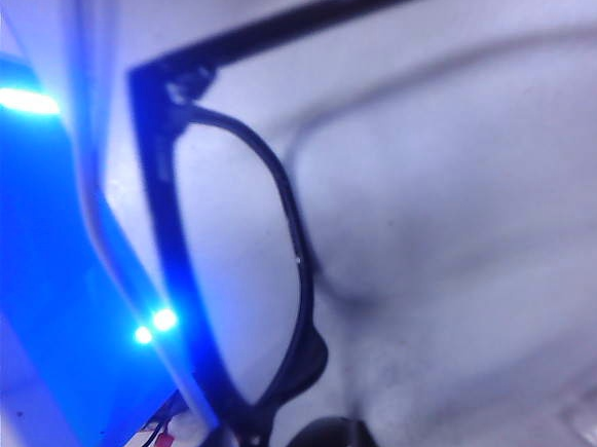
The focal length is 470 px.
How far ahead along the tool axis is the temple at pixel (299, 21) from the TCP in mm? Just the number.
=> 63
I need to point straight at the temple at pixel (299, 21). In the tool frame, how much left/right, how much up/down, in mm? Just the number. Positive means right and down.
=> [-1, -68]
